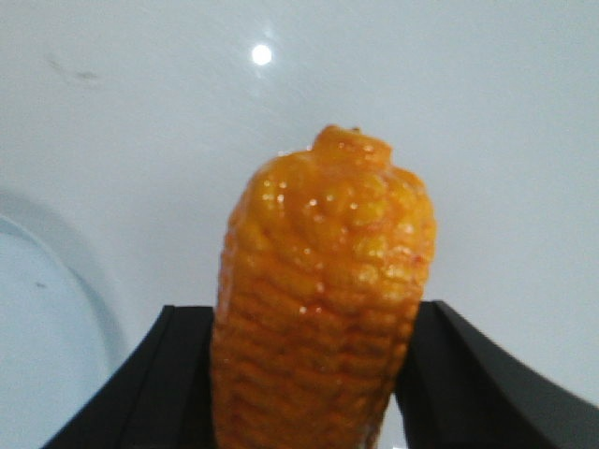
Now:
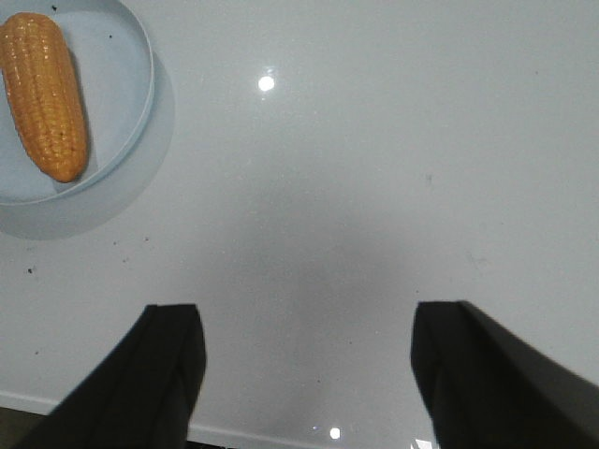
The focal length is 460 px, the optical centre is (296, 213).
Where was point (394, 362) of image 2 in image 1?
out of view
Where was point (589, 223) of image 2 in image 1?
out of view
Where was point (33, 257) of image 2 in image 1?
out of view
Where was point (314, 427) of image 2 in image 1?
out of view
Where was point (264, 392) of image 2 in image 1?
out of view
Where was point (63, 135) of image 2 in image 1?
out of view
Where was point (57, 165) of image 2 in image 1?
out of view
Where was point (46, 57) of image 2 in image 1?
out of view
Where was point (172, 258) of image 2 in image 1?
out of view
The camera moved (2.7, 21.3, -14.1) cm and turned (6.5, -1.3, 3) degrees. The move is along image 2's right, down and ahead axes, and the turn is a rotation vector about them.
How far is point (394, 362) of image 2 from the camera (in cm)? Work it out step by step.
Match in image 1: out of view, so can't triangulate
Depth by eye ≈ 29.0 cm
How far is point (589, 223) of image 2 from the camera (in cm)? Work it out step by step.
Match in image 1: out of view, so can't triangulate
Depth by eye ≈ 29.7 cm
